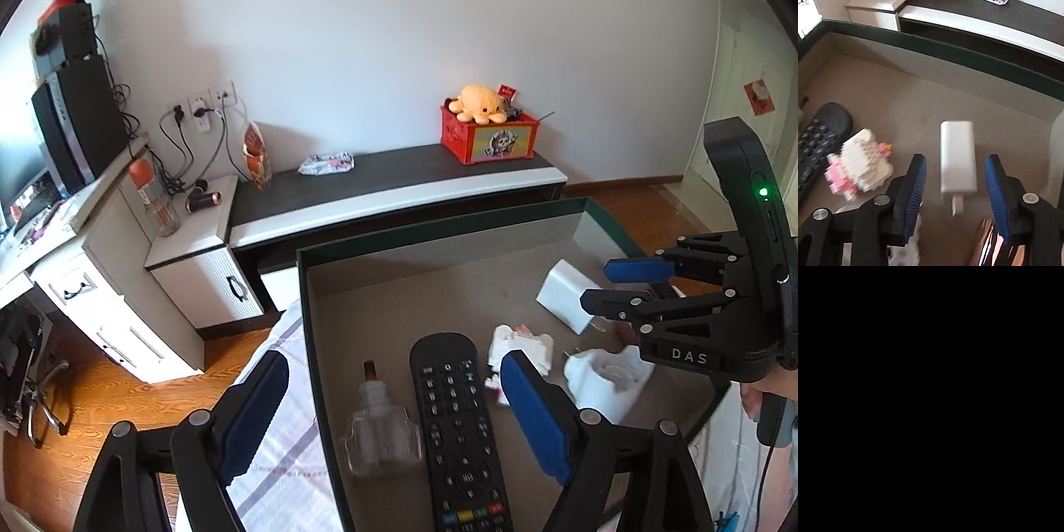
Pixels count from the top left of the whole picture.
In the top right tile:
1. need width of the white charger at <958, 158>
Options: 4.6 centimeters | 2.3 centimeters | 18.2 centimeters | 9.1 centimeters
2.3 centimeters
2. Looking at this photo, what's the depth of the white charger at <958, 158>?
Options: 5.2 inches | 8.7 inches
5.2 inches
